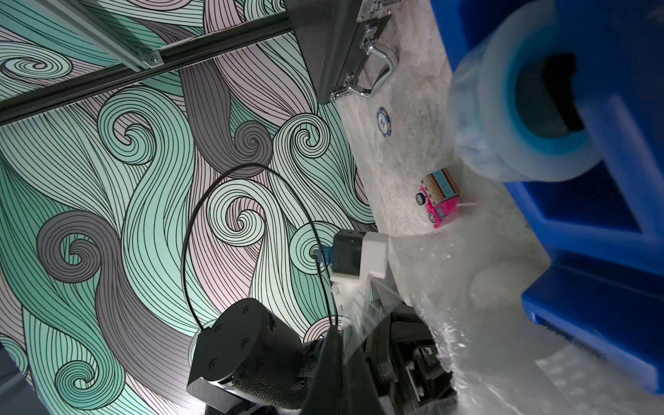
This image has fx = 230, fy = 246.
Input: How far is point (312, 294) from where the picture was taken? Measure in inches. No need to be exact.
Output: 27 inches
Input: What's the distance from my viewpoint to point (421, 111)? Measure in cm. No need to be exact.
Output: 25 centimeters
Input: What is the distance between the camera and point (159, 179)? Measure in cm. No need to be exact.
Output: 59 centimeters
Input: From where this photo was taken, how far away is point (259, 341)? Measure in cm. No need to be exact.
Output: 17 centimeters
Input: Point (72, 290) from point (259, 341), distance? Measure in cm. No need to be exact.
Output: 73 centimeters
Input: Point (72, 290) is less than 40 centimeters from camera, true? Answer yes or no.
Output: no
